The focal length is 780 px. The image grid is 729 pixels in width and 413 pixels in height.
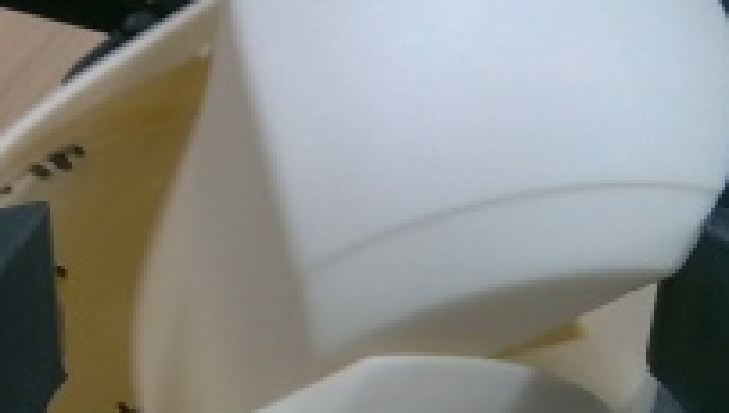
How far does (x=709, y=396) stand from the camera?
92mm

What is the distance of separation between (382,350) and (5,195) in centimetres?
11.1

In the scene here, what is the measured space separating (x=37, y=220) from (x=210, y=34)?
0.083 m

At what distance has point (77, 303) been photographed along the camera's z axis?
177 mm

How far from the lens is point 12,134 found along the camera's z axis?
0.504ft

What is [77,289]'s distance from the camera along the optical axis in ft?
0.582

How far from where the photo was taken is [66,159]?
0.552ft

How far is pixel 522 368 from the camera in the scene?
81 mm

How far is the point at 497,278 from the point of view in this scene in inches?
3.07

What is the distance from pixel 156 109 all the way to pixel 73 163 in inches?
0.88

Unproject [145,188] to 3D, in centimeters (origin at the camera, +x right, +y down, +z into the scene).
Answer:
(-5.2, -0.4, 18.1)

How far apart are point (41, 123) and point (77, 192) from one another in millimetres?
22

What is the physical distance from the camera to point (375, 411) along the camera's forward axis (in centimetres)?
8.8

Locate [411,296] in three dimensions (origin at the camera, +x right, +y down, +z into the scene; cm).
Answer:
(0.4, 0.9, 7.7)

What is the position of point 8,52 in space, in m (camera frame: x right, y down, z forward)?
(-0.201, -0.088, 0.420)

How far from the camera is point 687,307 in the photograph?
94 millimetres
